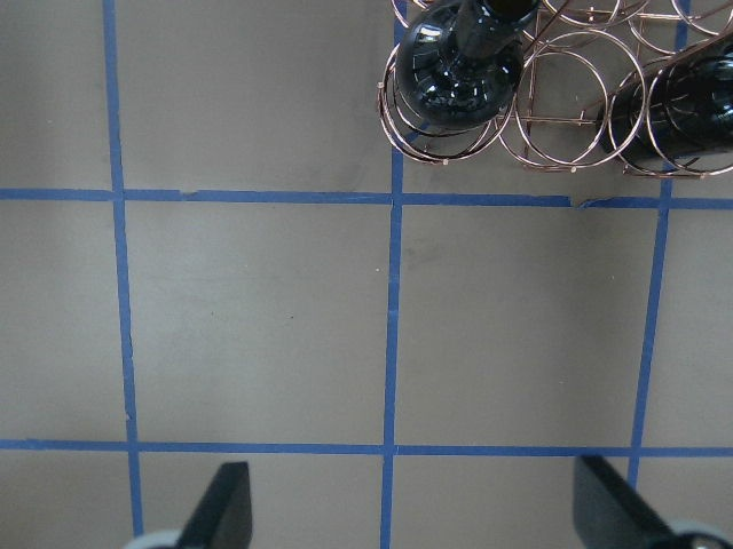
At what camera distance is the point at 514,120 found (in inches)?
17.73

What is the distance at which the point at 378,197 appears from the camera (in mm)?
464

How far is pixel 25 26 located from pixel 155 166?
0.15 metres

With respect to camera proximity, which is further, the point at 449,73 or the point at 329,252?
the point at 329,252

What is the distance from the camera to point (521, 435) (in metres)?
0.50

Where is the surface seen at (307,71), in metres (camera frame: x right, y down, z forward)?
(-0.055, -0.168, 0.445)

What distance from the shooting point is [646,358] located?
1.612ft

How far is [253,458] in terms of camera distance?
1.669 feet

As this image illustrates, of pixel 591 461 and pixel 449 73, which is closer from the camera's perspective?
pixel 591 461

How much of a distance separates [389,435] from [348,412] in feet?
0.15

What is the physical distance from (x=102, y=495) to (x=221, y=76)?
414 mm

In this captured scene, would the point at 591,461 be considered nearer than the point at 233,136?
Yes

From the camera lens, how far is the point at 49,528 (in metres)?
0.52

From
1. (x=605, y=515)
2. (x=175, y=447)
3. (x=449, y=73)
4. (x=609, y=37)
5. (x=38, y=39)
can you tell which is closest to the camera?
(x=605, y=515)

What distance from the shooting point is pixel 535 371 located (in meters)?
0.49

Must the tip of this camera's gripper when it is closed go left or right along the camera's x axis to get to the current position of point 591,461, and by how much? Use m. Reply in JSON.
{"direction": "right", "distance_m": 0.047}

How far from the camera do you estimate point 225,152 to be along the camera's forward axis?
457mm

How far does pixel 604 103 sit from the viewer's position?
1.442ft

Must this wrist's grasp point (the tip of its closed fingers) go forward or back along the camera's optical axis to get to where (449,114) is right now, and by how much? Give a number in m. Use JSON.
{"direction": "forward", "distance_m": 0.137}

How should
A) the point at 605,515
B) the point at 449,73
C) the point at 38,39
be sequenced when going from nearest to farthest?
the point at 605,515 → the point at 449,73 → the point at 38,39

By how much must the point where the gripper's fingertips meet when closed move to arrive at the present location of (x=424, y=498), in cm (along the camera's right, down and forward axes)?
(3.9, 16.2, 35.7)

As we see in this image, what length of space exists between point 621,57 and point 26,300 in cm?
56.4

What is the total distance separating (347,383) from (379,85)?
266 mm

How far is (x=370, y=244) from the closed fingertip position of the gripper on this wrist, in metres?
0.32

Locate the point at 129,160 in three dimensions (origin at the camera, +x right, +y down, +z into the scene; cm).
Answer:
(-21.1, -9.6, 45.8)

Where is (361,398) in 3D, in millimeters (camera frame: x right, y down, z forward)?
(-11, 120, 498)

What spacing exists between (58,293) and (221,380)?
166 millimetres
